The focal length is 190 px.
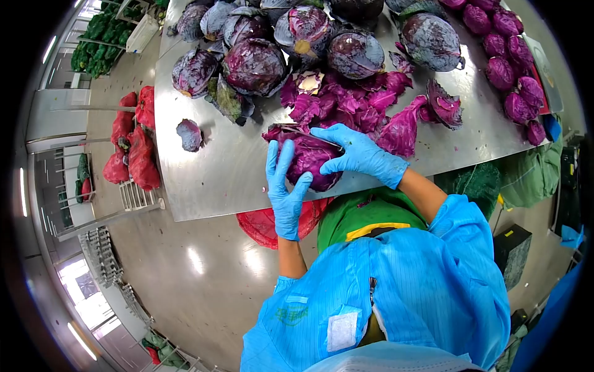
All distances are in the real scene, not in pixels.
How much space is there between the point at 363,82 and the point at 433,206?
12.16 inches

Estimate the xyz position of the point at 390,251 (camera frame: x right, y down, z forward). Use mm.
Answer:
(112, 88, 212)

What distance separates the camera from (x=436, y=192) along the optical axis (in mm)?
281

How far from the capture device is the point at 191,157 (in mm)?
555

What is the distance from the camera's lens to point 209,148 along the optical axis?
536mm

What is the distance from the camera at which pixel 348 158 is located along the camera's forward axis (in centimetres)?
32.4

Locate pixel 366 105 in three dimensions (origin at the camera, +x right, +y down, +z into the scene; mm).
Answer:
(147, -176, 393)

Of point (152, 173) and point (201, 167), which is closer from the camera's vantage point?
point (201, 167)

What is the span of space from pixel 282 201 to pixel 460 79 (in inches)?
22.62

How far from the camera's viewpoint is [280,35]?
32.0cm

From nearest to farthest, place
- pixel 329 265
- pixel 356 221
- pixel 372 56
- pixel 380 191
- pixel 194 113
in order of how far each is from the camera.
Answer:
pixel 329 265 < pixel 372 56 < pixel 356 221 < pixel 380 191 < pixel 194 113

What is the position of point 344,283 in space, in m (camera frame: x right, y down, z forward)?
(0.052, 0.126, 0.209)

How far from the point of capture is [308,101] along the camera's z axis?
42.1 cm

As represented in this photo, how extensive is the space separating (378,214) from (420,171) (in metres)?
0.15

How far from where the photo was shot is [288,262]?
1.213 feet

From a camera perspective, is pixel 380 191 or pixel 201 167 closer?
pixel 380 191

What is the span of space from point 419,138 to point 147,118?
5.324ft

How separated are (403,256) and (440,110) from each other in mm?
373

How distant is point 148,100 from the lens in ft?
3.05

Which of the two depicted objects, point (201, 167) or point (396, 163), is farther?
point (201, 167)

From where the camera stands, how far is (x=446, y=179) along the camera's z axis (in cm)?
95.2

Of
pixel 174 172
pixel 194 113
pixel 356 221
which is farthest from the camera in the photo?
pixel 174 172

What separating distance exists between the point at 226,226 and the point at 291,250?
132.8cm
